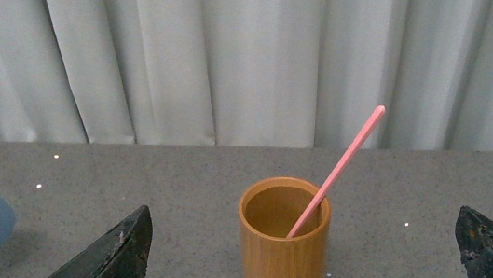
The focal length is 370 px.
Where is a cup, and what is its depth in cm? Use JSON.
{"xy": [282, 268], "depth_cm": 31.1}
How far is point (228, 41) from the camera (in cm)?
57.0
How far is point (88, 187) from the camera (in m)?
0.546
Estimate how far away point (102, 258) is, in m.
0.077
